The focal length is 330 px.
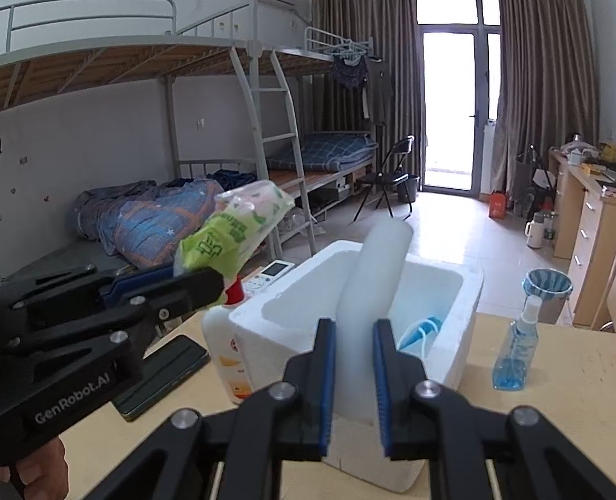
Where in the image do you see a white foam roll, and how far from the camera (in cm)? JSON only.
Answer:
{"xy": [374, 287], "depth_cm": 13.6}

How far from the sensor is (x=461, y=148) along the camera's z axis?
10.617ft

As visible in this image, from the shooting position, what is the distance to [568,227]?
70.17 inches

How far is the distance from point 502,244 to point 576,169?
2.902ft

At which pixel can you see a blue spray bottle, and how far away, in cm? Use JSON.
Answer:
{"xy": [517, 345], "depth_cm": 28.9}

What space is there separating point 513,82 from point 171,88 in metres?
3.196

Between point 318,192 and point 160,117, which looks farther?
point 318,192

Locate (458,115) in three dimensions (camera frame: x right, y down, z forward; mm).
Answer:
(1629, -1517, 3098)

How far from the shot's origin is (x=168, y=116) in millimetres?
2290

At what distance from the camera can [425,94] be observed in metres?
3.173

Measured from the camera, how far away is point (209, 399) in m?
0.365

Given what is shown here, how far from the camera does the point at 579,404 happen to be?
253mm

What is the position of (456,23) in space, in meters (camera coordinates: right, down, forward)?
(1.538, -2.520, 2.644)

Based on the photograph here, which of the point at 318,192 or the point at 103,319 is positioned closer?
the point at 103,319

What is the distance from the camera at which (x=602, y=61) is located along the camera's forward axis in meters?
1.688

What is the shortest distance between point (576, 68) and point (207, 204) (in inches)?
138.03

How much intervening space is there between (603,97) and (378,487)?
354.9cm

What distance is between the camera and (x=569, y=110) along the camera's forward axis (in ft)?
7.297

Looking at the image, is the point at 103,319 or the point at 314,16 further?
the point at 314,16
